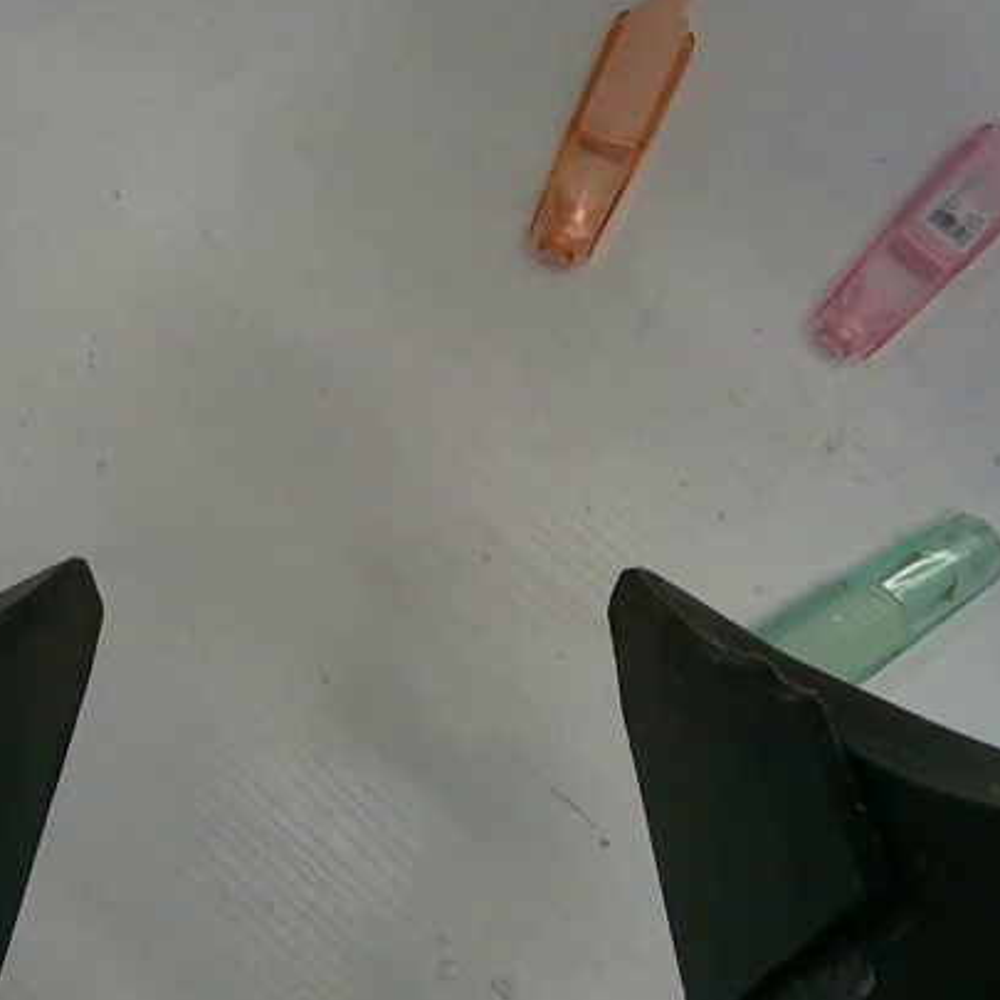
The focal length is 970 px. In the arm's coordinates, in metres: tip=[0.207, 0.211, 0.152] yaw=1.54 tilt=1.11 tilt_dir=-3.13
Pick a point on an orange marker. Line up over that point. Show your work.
Orange marker: at (648, 48)
Going straight down, the gripper lands at: (412, 641)
Gap right in the picture ~ 0.074 m
Gap up in the picture ~ 0.179 m
Picture right, in the arm's axes = (cos(yaw), sin(yaw)) = (cos(1.54), sin(1.54)) = (0.031, 1.000)
Picture up, in the arm's axes = (-sin(yaw), cos(yaw)) = (-1.000, 0.031)
Move = gap right * picture right + gap up * picture up = 0.074 * (0.031, 1.000) + 0.179 * (-1.000, 0.031) = (-0.177, 0.080) m
Target = tip + move = (0.207, 0.211) + (-0.177, 0.080) = (0.030, 0.291) m
Length of the move = sqrt((-0.177)**2 + 0.080**2) = 0.194 m
Lined up to begin with (within 0.02 m)? 0.194 >= 0.02, so no
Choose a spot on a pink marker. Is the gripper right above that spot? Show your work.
Pink marker: at (993, 176)
Going straight down, the gripper lands at: (412, 641)
Gap right in the picture ~ 0.171 m
Gap up in the picture ~ 0.133 m
Picture right, in the arm's axes = (cos(yaw), sin(yaw)) = (cos(1.54), sin(1.54)) = (0.031, 1.000)
Picture up, in the arm's axes = (-sin(yaw), cos(yaw)) = (-1.000, 0.031)
Move = gap right * picture right + gap up * picture up = 0.171 * (0.031, 1.000) + 0.133 * (-1.000, 0.031) = (-0.128, 0.175) m
Target = tip + move = (0.207, 0.211) + (-0.128, 0.175) = (0.079, 0.386) m
Length of the move = sqrt((-0.128)**2 + 0.175**2) = 0.217 m
Lined up (within 0.02 m)? 0.217 >= 0.02, so no
